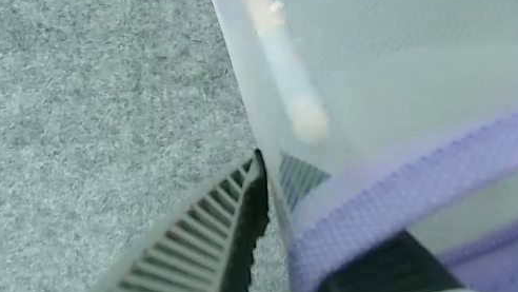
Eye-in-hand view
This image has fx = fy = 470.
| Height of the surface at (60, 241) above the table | 0.000 m. |
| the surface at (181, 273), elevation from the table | 0.174 m. |
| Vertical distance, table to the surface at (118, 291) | 0.181 m. |
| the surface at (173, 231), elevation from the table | 0.164 m. |
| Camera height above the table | 0.262 m. |
